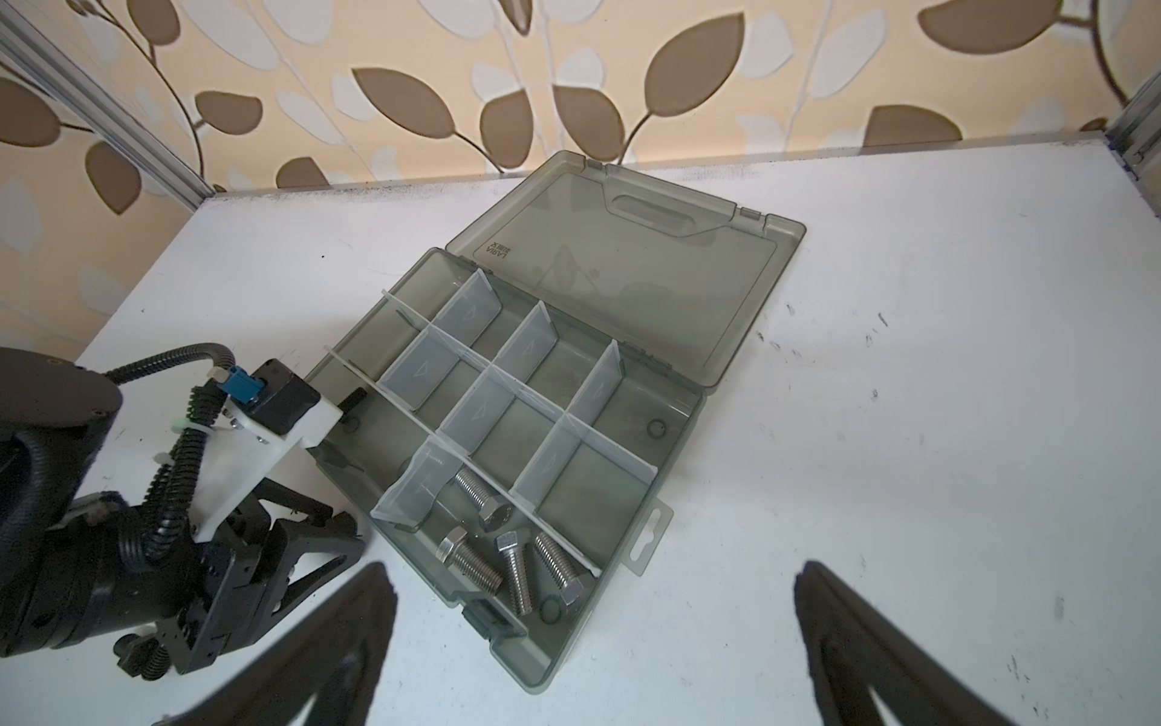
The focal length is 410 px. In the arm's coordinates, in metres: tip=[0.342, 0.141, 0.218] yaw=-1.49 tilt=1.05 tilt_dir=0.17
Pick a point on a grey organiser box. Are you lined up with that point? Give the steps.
Grey organiser box: pixel (538, 359)
Where the gripper would land if it went straight down: (643, 615)
Offset right in the image ≈ -0.077 m
Offset up in the image ≈ 0.184 m
Image right, in the arm's axes = (cos(yaw), sin(yaw)) = (cos(-1.49), sin(-1.49)) = (0.081, -0.997)
Image up, in the arm's axes = (-sin(yaw), cos(yaw)) = (0.997, 0.081)
Move = offset right · image right + offset up · image up = -0.077 · (0.081, -0.997) + 0.184 · (0.997, 0.081) = (0.177, 0.092) m
New position = tip + move = (0.342, 0.141) + (0.177, 0.092) = (0.519, 0.233) m
Distance to move = √(0.177² + 0.092²) = 0.199 m
Lined up (within 0.02 m)? 0.199 ≥ 0.02, so no
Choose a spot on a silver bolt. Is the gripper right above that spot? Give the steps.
Silver bolt: pixel (453, 553)
Where the gripper would land if it went straight down: (643, 615)
Offset right in the image ≈ -0.128 m
Offset up in the image ≈ 0.035 m
Image right, in the arm's axes = (cos(yaw), sin(yaw)) = (cos(-1.49), sin(-1.49)) = (0.081, -0.997)
Image up, in the arm's axes = (-sin(yaw), cos(yaw)) = (0.997, 0.081)
Move = offset right · image right + offset up · image up = -0.128 · (0.081, -0.997) + 0.035 · (0.997, 0.081) = (0.025, 0.130) m
New position = tip + move = (0.342, 0.141) + (0.025, 0.130) = (0.367, 0.271) m
Distance to move = √(0.025² + 0.130²) = 0.132 m
Lined up (within 0.02 m)? 0.132 ≥ 0.02, so no
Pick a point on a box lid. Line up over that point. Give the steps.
Box lid: pixel (663, 265)
Where the gripper would land if it went straight down: (643, 615)
Offset right in the image ≈ 0.041 m
Offset up in the image ≈ 0.274 m
Image right, in the arm's axes = (cos(yaw), sin(yaw)) = (cos(-1.49), sin(-1.49)) = (0.081, -0.997)
Image up, in the arm's axes = (-sin(yaw), cos(yaw)) = (0.997, 0.081)
Move = offset right · image right + offset up · image up = 0.041 · (0.081, -0.997) + 0.274 · (0.997, 0.081) = (0.276, -0.019) m
New position = tip + move = (0.342, 0.141) + (0.276, -0.019) = (0.618, 0.122) m
Distance to move = √(0.276² + (-0.019)²) = 0.277 m
Lined up before the move (within 0.02 m)? 0.277 ≥ 0.02, so no
